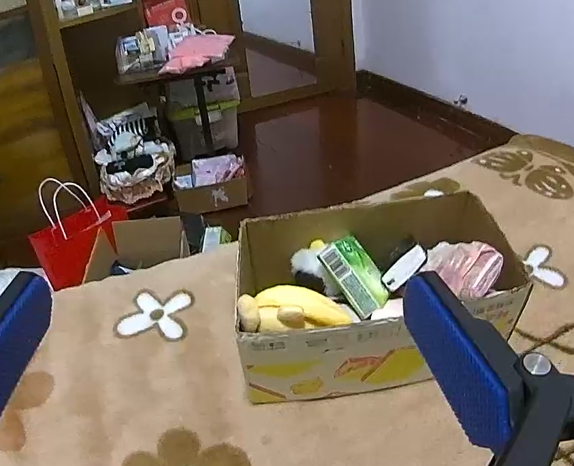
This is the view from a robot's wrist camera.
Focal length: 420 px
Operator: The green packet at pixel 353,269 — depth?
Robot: Approximately 37.0 cm
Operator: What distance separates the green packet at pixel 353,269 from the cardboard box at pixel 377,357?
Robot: Approximately 8.5 cm
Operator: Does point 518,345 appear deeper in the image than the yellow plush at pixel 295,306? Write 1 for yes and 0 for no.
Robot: 1
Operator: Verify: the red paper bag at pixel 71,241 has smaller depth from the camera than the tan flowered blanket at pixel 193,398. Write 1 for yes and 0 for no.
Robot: 0
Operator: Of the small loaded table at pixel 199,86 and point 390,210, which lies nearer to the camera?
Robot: Point 390,210
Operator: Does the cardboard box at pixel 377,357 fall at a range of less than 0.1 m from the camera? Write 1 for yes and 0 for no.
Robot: 0
